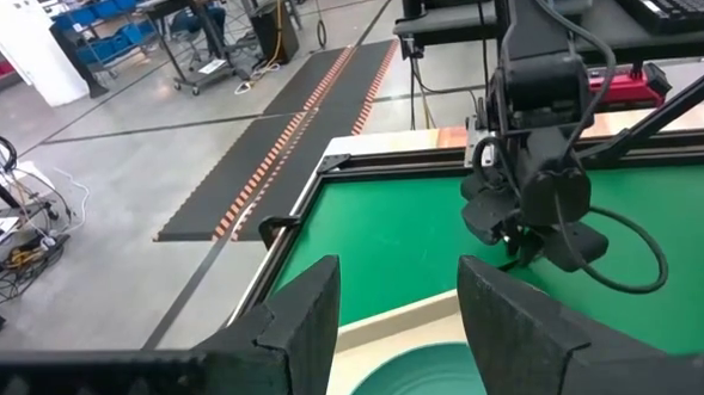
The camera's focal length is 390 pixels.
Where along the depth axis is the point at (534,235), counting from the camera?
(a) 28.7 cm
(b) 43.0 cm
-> b
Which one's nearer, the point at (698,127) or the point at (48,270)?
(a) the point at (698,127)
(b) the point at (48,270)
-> a
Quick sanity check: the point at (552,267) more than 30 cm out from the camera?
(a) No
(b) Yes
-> b
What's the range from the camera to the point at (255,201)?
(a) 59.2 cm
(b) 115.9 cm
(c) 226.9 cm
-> c
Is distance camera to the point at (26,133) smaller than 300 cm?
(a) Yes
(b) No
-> b
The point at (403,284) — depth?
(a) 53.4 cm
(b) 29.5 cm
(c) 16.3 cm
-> a
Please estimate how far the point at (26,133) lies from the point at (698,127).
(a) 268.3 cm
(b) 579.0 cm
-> b
